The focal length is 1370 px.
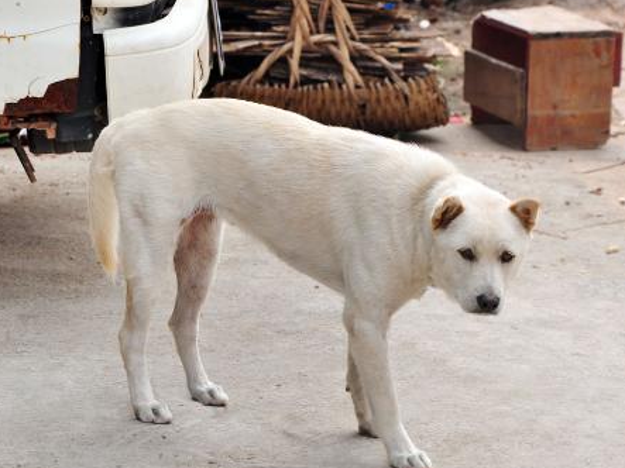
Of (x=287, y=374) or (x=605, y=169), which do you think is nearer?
(x=287, y=374)

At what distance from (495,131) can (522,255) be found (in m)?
4.57

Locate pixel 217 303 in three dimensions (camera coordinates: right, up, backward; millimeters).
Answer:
(-380, -281, -5529)

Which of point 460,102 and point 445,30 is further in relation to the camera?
point 445,30

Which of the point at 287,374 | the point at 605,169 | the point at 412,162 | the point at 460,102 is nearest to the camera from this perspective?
the point at 412,162

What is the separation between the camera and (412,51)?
8.07m

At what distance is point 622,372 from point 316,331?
1.17 metres

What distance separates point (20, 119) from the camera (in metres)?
5.14

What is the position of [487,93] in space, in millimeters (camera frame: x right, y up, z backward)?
(1060, 851, -8275)

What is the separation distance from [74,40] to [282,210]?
1.26 m

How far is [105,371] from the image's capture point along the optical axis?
4.87m

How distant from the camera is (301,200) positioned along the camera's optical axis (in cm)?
415

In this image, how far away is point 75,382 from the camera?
15.6 ft

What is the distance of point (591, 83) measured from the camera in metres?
7.77

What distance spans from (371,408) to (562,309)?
1604 millimetres

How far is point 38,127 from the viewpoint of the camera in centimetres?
515

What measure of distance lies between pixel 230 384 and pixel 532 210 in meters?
1.43

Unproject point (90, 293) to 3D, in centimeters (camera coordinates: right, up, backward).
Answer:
(-90, -25, -563)

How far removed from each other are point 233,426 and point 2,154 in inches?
142

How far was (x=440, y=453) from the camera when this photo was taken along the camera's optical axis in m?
4.20

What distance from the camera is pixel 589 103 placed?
7.82 metres

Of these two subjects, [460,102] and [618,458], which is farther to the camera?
[460,102]

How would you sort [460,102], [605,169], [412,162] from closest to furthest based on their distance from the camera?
[412,162] < [605,169] < [460,102]
